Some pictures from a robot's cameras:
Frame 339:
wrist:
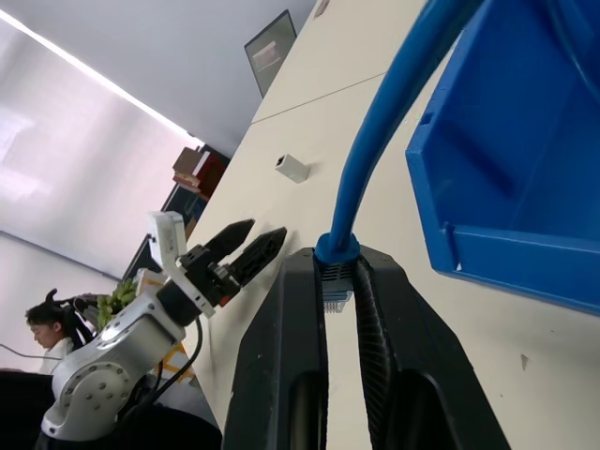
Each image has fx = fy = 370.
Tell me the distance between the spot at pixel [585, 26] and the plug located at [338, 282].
214 millimeters

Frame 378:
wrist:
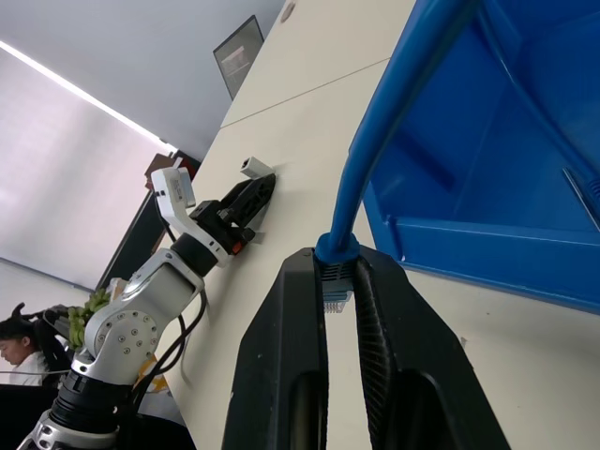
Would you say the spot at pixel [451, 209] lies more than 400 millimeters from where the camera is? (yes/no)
No

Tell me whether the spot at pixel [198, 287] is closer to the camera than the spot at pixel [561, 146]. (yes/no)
No

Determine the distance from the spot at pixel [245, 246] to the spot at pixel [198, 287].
73 millimeters

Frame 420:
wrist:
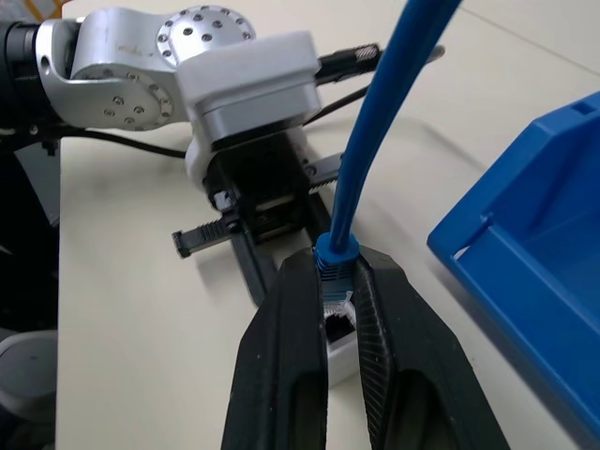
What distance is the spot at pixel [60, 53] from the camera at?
200 millimeters

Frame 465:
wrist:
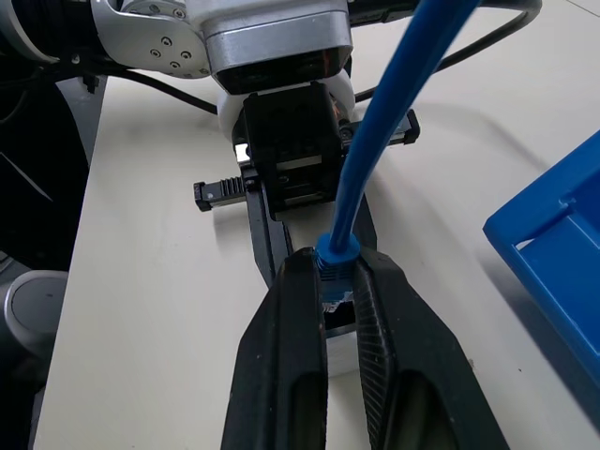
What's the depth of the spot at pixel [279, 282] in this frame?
77 millimeters

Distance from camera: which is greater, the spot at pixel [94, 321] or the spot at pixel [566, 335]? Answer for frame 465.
The spot at pixel [94, 321]

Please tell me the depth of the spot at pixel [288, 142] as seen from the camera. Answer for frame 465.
130 millimeters

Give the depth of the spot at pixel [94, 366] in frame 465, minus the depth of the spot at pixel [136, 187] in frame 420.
-100 millimeters

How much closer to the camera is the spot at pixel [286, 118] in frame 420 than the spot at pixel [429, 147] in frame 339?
21 millimeters

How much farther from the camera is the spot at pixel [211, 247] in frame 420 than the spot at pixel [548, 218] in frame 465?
91 millimeters

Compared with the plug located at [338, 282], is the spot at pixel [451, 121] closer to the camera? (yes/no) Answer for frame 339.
No

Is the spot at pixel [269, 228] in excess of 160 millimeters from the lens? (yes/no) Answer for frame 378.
Yes

